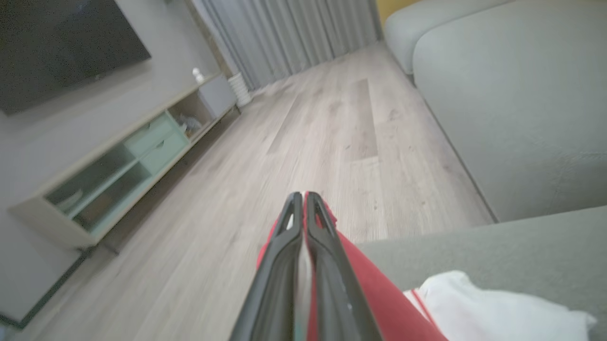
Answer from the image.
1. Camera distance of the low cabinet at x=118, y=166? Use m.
1.57
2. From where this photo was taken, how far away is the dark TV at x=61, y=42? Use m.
1.40
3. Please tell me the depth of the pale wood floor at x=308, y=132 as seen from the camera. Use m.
1.57
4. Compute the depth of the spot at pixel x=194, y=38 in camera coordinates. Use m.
2.67
